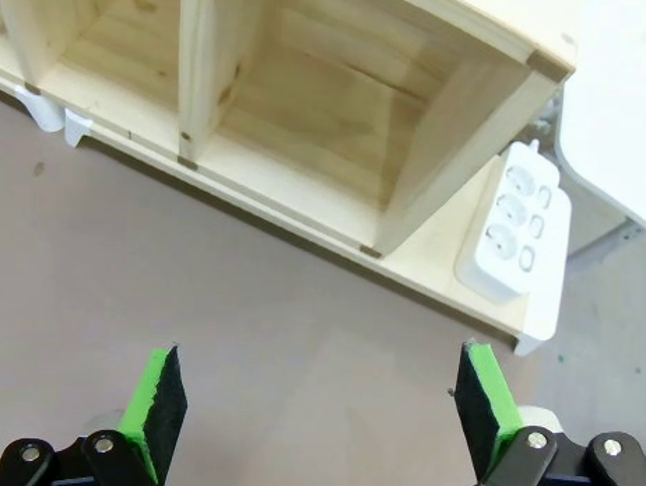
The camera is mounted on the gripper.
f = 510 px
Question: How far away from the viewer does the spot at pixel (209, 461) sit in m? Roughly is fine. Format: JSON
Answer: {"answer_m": 0.42}

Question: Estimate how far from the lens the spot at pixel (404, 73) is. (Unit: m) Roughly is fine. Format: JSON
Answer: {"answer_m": 0.50}

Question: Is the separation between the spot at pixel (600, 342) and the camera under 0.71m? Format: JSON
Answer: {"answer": false}

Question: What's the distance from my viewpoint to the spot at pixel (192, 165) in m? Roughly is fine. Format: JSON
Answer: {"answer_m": 0.46}

